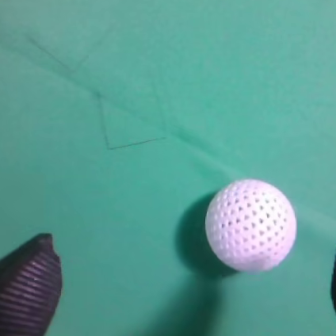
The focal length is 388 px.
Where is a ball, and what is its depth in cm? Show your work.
Position in the image: (251, 225)
Edges: (251, 179), (251, 271)
Apparent size = 271 - 179 = 92 px
True size ≈ 4.1 cm
Distance = focal length × true size / apparent size = 388 × 4.1 / 92 = 17.3 cm
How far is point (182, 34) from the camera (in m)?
0.22
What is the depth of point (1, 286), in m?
0.08
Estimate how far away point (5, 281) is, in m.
0.08
